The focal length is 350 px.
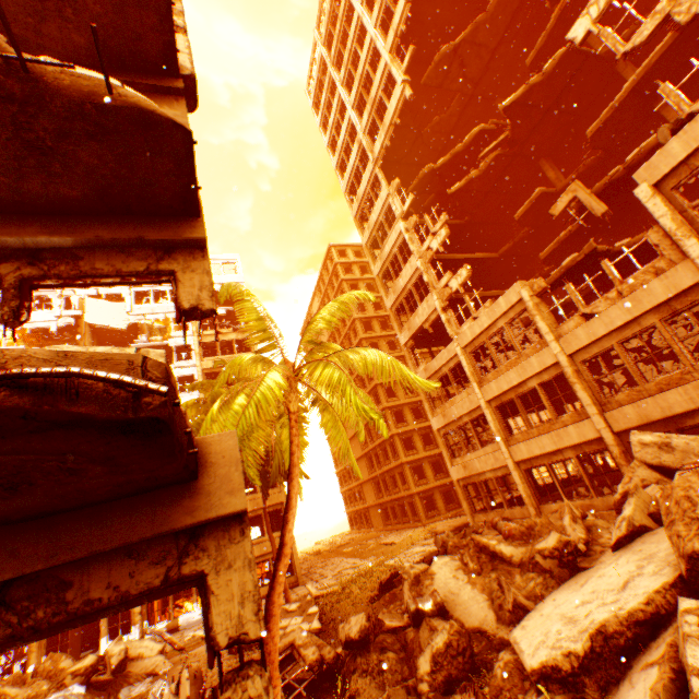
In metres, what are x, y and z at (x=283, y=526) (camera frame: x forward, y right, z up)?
(7.21, -1.36, -3.66)

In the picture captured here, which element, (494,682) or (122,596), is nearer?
(122,596)

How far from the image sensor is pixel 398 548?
25.7 meters

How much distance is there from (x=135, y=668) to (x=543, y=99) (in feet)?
99.9

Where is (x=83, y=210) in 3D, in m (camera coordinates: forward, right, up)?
(3.69, -2.81, 1.47)

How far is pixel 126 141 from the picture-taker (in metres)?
3.20

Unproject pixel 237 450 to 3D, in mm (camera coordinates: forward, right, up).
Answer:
(3082, -987, -891)

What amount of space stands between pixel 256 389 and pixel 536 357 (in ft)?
39.8

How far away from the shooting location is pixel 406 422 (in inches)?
1550

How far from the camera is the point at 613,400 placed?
11.9 meters

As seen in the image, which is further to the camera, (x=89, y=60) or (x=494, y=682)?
(x=494, y=682)

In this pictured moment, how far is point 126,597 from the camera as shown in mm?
2551

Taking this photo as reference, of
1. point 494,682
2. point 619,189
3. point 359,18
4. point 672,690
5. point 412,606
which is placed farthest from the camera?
point 359,18

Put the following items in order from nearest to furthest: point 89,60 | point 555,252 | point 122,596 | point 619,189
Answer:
point 122,596, point 89,60, point 619,189, point 555,252

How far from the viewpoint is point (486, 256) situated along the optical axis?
76.4 feet

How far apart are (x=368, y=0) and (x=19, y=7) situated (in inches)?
1089

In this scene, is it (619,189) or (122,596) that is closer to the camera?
(122,596)

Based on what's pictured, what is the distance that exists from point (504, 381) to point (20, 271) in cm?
1652

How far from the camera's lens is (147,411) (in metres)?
1.42

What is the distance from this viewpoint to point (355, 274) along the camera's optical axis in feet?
157

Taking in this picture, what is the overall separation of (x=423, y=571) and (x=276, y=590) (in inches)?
200

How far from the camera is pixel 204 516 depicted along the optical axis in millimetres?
2783

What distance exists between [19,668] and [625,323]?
42.1 metres
